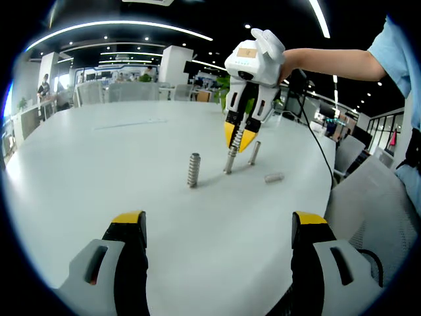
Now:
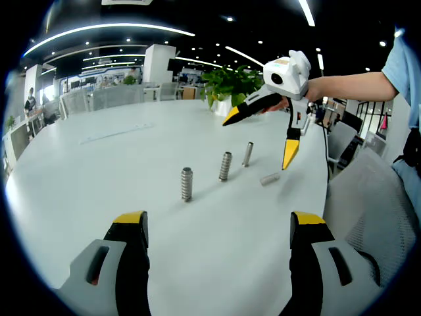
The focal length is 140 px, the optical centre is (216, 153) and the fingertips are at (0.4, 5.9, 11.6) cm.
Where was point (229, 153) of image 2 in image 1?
[235, 147]
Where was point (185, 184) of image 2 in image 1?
[193, 169]
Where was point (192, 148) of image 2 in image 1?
[201, 143]
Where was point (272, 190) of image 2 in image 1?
[275, 188]
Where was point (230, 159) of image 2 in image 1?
[235, 152]
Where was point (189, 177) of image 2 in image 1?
[196, 162]
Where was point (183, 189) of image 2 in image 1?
[190, 174]
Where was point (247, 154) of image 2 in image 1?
[254, 152]
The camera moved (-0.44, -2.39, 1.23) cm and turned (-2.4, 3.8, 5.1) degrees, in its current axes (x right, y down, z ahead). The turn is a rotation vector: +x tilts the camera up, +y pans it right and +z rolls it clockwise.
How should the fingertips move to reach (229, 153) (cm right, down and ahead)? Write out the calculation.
Match in image 1: (235, 147)
Lens distortion: small
Corrected for the turn = (235, 147) rotated by (2.4, -3.8, -5.1) degrees = (225, 140)
Disparity in y = 140 - 153 = -13 px
Pixels from centre = 140 - 153 = -13 px
Depth = (focal length * move down - pixels from centre * move ahead) / disparity = (140 * (-2.39) - (-13) * 1.23) / (-13) = (-334.6 - (-15.99)) / (-13) = -318.61 / (-13) = 24.5 cm
Right of the camera = (x - centre x) * depth / focal length = (229 - 216) * 24.5 / 140 = 2.3 cm
Down from the camera = (y - centre y) * depth / focal length = (153 - 153) * 24.5 / 140 = 0.0 cm
Offset = (right, down, depth) - fingertips = (2.3, 0.0, 24.5) - (0.4, 5.9, 11.6) = (1.9, -5.9, 12.9) cm
Is that point where the fingertips would close? no
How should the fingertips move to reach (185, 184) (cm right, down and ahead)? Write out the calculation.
Match in image 1: (193, 169)
Lens distortion: small
Corrected for the turn = (193, 169) rotated by (2.4, -3.8, -5.1) degrees = (185, 166)
Disparity in y = 166 - 184 = -18 px
Pixels from centre = 166 - 153 = 13 px
Depth = (focal length * move down - pixels from centre * move ahead) / disparity = (140 * (-2.39) - 13 * 1.23) / (-18) = (-334.6 - 15.99) / (-18) = -350.59 / (-18) = 19.5 cm
Right of the camera: about -4.4 cm
Down from the camera: about 4.5 cm
Offset = (right, down, depth) - fingertips = (-4.4, 4.5, 19.5) - (0.4, 5.9, 11.6) = (-4.8, -1.4, 7.9) cm
Is that point where the fingertips would close? no
